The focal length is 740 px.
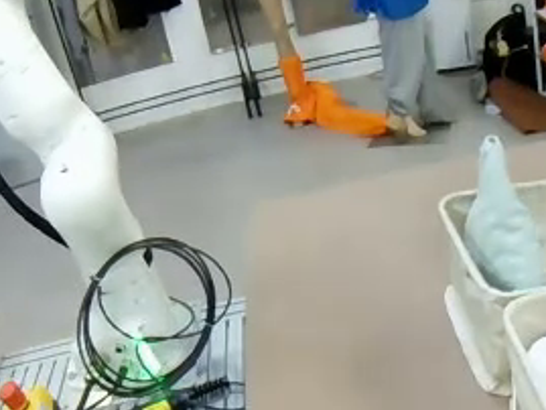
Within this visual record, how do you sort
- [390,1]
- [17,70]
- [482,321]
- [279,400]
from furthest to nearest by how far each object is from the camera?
1. [390,1]
2. [17,70]
3. [279,400]
4. [482,321]

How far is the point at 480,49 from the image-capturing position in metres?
4.417

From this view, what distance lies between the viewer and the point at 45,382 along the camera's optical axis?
1.219 meters

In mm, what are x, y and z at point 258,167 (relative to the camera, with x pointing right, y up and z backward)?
(-74, 189, -3708)

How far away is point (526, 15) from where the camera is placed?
3816 millimetres

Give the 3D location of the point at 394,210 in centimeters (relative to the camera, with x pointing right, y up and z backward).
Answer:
(19.2, -0.7, -115.8)

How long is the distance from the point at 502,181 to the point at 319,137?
3.105m

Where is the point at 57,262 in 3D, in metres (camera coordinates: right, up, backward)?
(-1.016, -0.246, -3.368)

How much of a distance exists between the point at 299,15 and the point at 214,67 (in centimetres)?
62.2

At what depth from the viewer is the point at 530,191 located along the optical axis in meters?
0.864

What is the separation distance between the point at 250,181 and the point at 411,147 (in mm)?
794

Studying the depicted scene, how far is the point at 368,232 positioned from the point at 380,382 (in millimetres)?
345

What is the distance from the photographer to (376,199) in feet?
3.938

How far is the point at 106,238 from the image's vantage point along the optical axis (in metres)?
1.049

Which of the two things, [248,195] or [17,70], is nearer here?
[17,70]

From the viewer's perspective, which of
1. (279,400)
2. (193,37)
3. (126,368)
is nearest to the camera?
(279,400)

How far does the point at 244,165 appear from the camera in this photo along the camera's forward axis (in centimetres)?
378.5

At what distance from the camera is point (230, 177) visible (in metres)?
3.694

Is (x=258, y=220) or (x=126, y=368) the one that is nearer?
(x=126, y=368)

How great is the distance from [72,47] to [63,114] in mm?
3665

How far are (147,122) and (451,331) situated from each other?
409.1cm

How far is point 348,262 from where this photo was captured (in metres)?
1.053

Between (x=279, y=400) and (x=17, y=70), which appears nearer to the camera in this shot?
(x=279, y=400)
